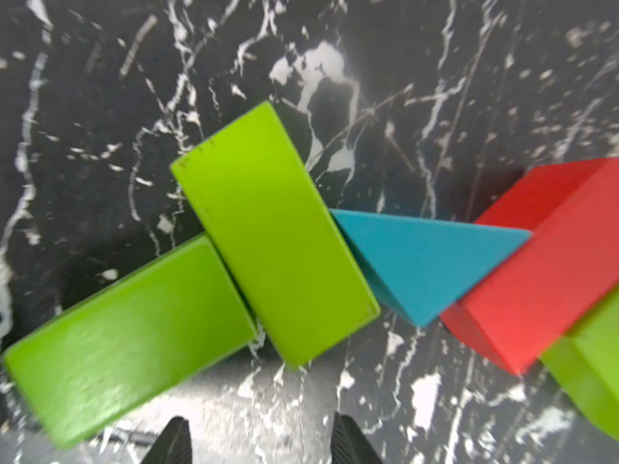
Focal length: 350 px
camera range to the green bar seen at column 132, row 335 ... 0.092m.
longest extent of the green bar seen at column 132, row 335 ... 0.061m.
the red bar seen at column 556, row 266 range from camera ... 0.100m.
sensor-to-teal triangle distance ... 0.096m.
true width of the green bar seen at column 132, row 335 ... 0.030m.
